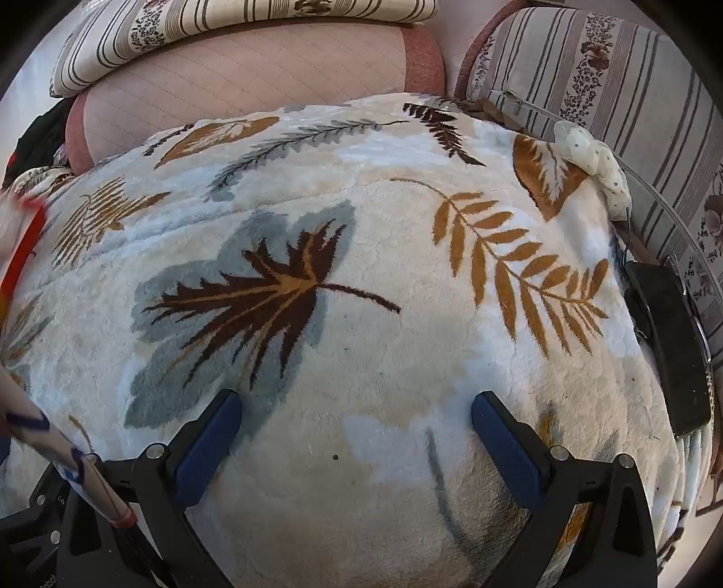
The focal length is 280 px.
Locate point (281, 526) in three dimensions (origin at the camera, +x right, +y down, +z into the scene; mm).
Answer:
(-27, 76, 74)

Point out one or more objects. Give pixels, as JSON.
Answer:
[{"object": "patterned sleeve", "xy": [63, 457]}]

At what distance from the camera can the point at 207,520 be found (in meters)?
0.07

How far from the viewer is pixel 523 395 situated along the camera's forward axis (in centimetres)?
10.5

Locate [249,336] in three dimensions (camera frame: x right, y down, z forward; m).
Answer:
(-0.049, 0.011, 0.120)

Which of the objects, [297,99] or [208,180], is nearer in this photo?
[208,180]

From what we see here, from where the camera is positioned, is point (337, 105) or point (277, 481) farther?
point (337, 105)

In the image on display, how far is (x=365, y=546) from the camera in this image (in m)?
0.07

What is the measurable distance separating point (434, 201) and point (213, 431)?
0.18m

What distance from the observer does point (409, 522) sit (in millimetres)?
77

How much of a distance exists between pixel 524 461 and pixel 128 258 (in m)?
0.24

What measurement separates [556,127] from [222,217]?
0.34 metres

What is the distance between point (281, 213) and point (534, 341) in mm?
169

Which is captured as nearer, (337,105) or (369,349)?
(369,349)

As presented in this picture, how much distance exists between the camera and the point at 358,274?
14.1 cm

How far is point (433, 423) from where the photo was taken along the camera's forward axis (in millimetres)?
99

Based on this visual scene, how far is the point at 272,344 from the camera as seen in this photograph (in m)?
0.12

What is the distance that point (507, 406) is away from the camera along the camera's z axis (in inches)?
4.01
